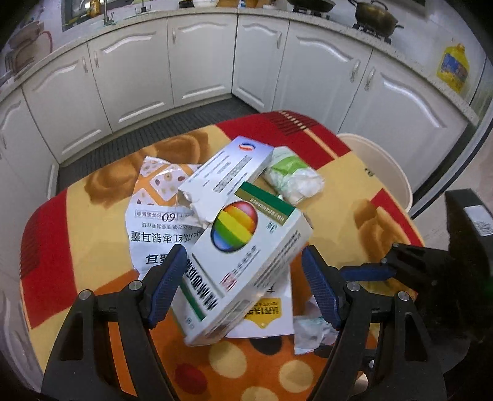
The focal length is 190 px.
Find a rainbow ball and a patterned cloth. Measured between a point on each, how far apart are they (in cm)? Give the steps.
Rainbow ball: at (235, 224), depth ≈ 11.6 cm
Patterned cloth: at (247, 365), depth ≈ 11.6 cm
Offset in the image plane ≈ 12.3 cm
Depth offset = 11.6 - 11.6 = 0.0 cm
Straight-line distance = sqrt(offset in the image plane^2 + depth offset^2) = sqrt(12.3^2 + 0.0^2) = 12.3 cm
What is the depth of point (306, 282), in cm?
16.2
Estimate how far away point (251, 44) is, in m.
0.87
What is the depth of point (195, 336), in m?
0.09
